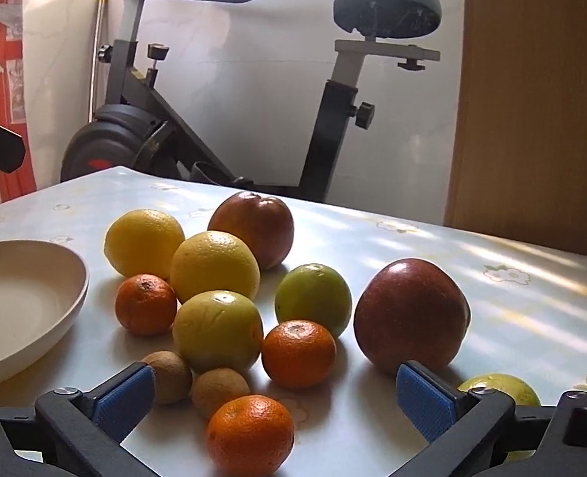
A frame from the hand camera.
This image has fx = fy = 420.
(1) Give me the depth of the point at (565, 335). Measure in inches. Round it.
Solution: 10
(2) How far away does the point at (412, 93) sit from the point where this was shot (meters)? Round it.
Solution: 1.04
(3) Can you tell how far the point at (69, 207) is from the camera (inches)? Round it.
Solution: 19
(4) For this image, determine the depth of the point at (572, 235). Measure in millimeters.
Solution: 447
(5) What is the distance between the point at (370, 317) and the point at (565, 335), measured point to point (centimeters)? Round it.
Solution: 17
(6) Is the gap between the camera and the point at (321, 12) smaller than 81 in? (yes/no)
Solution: yes
